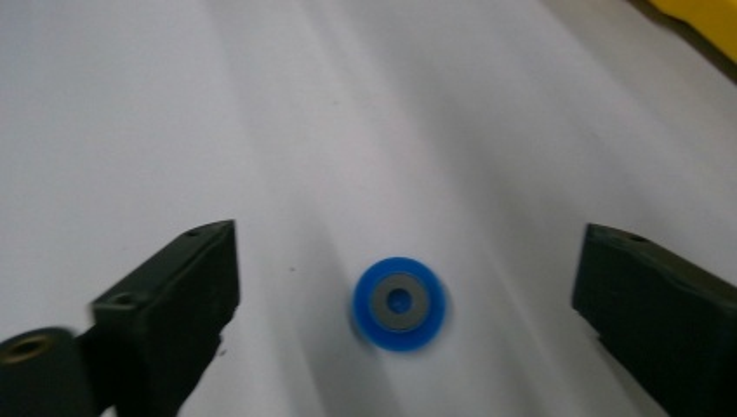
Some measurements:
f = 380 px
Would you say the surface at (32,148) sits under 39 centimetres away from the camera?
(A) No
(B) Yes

(B)

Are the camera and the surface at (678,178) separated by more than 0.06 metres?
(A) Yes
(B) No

(A)

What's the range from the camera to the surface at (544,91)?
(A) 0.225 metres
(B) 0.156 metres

(B)

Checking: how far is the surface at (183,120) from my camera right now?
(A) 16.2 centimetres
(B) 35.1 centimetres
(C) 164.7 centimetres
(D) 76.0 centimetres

(A)

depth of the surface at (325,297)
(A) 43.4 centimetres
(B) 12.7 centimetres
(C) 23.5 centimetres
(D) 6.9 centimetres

(B)

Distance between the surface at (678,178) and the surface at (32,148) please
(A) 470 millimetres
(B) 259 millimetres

(B)

